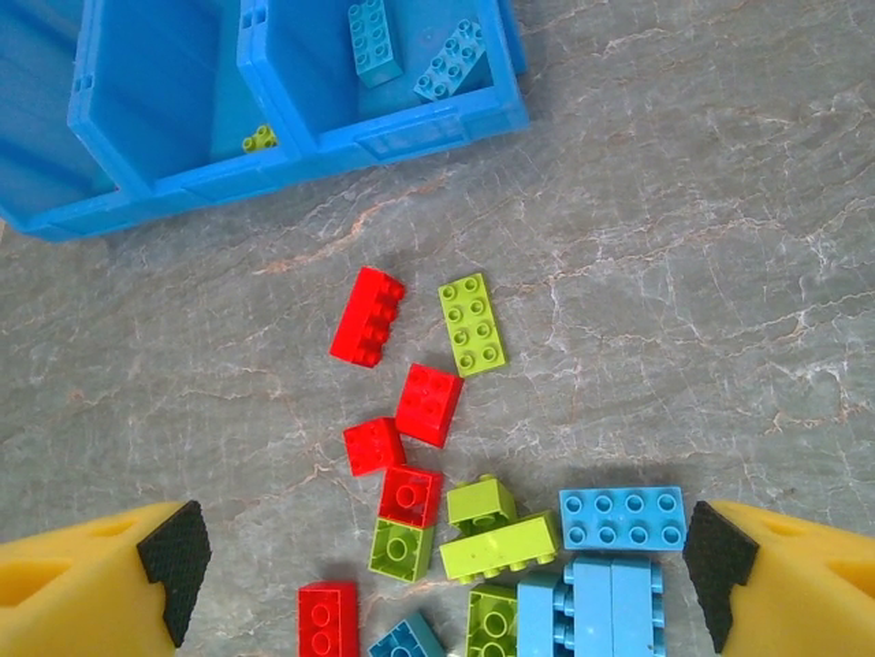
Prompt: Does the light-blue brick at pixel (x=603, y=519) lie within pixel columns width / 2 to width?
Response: Yes

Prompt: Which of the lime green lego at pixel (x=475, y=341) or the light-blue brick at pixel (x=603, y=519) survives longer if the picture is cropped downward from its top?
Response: The light-blue brick

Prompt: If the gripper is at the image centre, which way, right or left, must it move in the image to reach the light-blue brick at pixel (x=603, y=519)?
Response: Right

